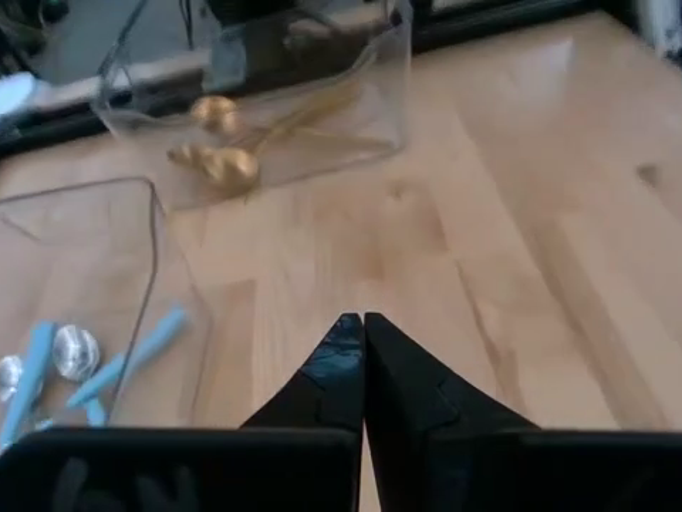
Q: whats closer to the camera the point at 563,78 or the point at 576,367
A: The point at 576,367.
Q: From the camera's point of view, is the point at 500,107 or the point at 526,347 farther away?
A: The point at 500,107.
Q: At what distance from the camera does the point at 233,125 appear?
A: Approx. 44.3 centimetres.
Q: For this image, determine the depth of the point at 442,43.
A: Approx. 53.4 centimetres.
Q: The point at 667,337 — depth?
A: Approx. 25.3 centimetres.
